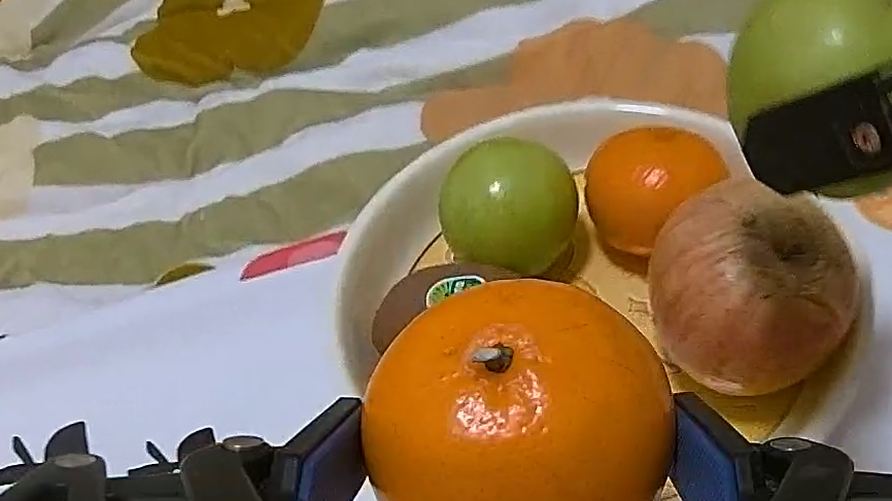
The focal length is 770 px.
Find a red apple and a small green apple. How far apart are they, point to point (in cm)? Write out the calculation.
Red apple: at (752, 301), depth ≈ 22.1 cm
Small green apple: at (510, 202), depth ≈ 28.7 cm
Offset across the image ≈ 7.9 cm
Depth offset = 28.7 − 22.1 = 6.6 cm
Total distance = √(offset across the image² + depth offset²) = √(7.9² + 6.6²) = 10.3 cm
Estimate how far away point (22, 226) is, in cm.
66.1
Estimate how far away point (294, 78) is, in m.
0.769
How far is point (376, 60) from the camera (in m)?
0.759
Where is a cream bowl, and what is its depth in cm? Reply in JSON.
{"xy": [366, 263], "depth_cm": 29.8}
